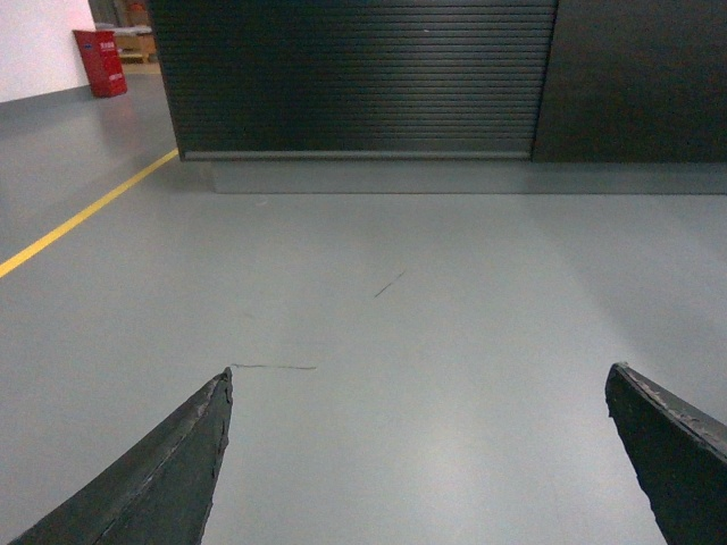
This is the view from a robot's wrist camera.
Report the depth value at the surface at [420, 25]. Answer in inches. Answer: 55.7 in
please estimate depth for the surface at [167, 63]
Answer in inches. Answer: 58.6 in
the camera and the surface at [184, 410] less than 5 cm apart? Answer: No
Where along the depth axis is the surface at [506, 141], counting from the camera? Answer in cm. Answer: 157.5 cm
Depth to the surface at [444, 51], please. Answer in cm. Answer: 144.7 cm
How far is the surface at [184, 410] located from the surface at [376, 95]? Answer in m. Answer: 1.572 m
